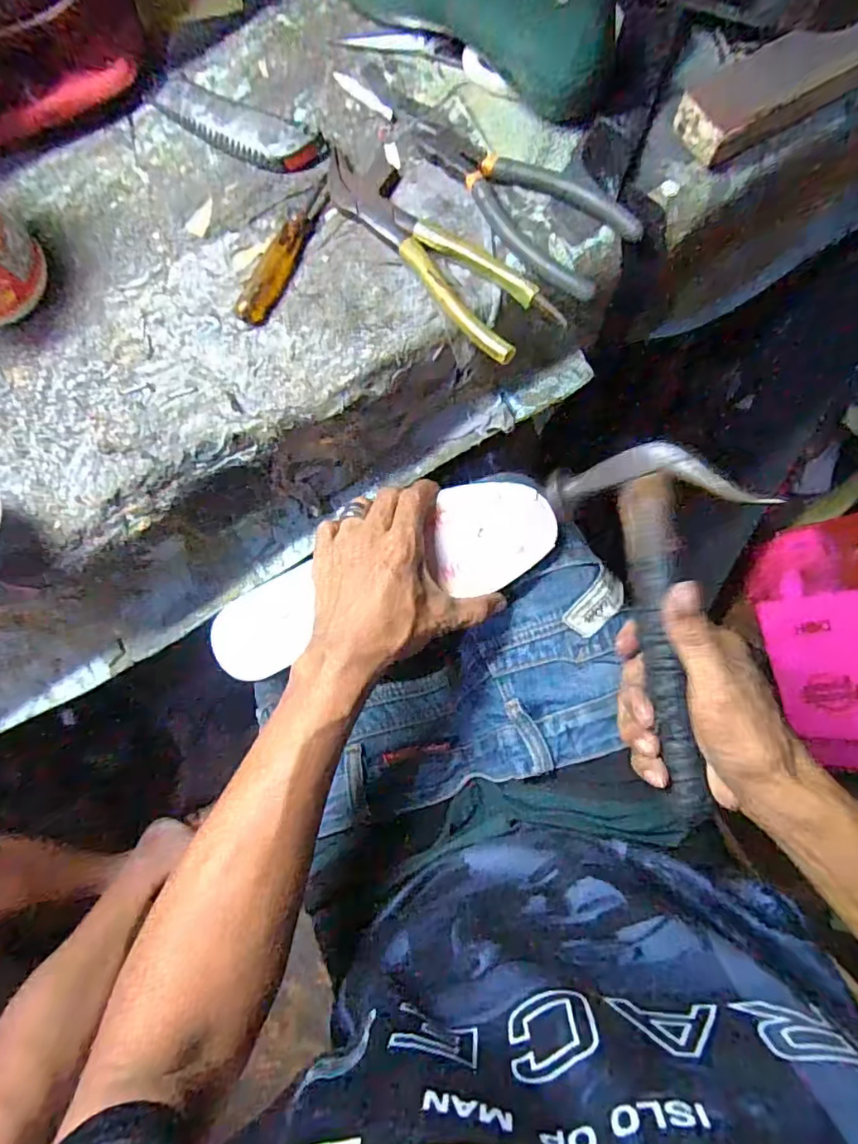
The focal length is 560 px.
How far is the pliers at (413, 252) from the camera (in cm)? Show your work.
Edge pixels: (335, 147), (525, 309)
True span across the line of sight ≈ 16.5 cm
Apparent span = √((525 - 335)² + (309 - 147)²) = 250 px
Depth = focal length · true span / apparent span = 560 · 16.5 / 250 = 37.0 cm
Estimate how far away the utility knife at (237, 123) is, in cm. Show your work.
Edge pixels: (150, 94), (322, 162)
True span across the line of sight ≈ 13.2 cm
Apparent span = √((322 - 150)² + (162 - 94)²) = 185 px
Depth = focal length · true span / apparent span = 560 · 13.2 / 185 = 40.0 cm
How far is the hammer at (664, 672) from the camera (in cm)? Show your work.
Edge pixels: (555, 473), (700, 820)
True span across the line of sight ≈ 23.0 cm
Apparent span = √((700 - 555)² + (820 - 473)²) = 376 px
Depth = focal length · true span / apparent span = 560 · 23.0 / 376 = 34.3 cm
